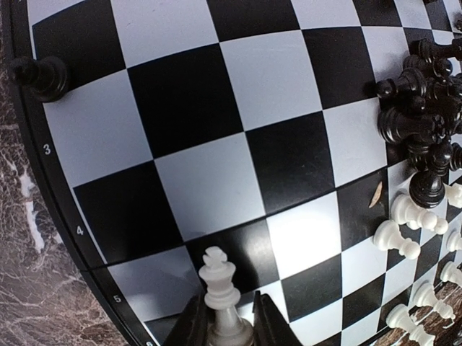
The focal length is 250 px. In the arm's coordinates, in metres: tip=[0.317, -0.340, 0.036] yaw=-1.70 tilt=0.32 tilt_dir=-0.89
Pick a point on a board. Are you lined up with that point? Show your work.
Board: at (214, 122)
Spot straight below the gripper: (230, 305)
Offset right in the image ≈ -0.003 m
Offset up in the image ≈ 0.071 m
Image right, in the arm's axes = (cos(yaw), sin(yaw)) = (cos(-1.70), sin(-1.70)) = (-0.129, -0.992)
Image up, in the arm's axes = (-sin(yaw), cos(yaw)) = (0.992, -0.129)
Move = offset right × image right + offset up × image up = -0.003 × (-0.129, -0.992) + 0.071 × (0.992, -0.129) = (0.071, -0.006) m
Goal = tip + move = (0.317, -0.340) + (0.071, -0.006) = (0.388, -0.346) m
Length of the move = √(0.071² + (-0.006)²) = 0.071 m
Lined up (within 0.02 m)? 0.071 ≥ 0.02, so no
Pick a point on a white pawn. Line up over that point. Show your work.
White pawn: at (388, 238)
Spot straight below the gripper: (230, 305)
Offset right in the image ≈ 0.077 m
Offset up in the image ≈ 0.020 m
Image right, in the arm's axes = (cos(yaw), sin(yaw)) = (cos(-1.70), sin(-1.70)) = (-0.129, -0.992)
Image up, in the arm's axes = (-sin(yaw), cos(yaw)) = (0.992, -0.129)
Move = offset right × image right + offset up × image up = 0.077 × (-0.129, -0.992) + 0.020 × (0.992, -0.129) = (0.010, -0.079) m
Goal = tip + move = (0.317, -0.340) + (0.010, -0.079) = (0.327, -0.419) m
Length of the move = √(0.010² + (-0.079)²) = 0.080 m
Already lined up (within 0.02 m)? 0.080 ≥ 0.02, so no
